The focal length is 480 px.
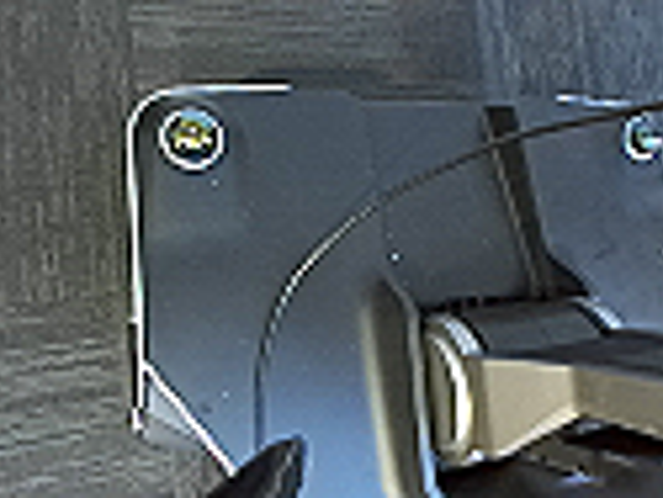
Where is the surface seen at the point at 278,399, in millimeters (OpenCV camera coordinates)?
(-45, 130, 408)

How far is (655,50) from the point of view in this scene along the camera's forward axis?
1.007 m

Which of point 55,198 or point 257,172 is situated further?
point 55,198

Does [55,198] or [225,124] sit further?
[55,198]

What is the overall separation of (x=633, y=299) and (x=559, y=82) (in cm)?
56.0

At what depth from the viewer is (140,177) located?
0.420m

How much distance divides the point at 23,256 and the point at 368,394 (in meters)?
0.499

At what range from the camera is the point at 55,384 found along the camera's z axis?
63.8 centimetres

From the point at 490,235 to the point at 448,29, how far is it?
503 millimetres

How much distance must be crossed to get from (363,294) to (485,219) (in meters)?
0.191

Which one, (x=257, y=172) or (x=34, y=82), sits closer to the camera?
(x=257, y=172)

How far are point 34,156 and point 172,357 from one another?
42.3cm

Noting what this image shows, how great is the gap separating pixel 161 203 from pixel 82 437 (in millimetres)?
407

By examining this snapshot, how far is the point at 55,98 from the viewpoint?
66.6 cm

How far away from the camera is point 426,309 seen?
485 millimetres

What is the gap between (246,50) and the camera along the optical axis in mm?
748

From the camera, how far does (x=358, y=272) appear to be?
45.3 cm

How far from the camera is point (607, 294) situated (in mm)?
528

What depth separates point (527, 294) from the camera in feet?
1.721

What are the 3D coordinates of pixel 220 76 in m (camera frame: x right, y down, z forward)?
(-0.166, -0.258, 0.731)

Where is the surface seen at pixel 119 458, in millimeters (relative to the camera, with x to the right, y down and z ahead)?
(-285, 284, 650)
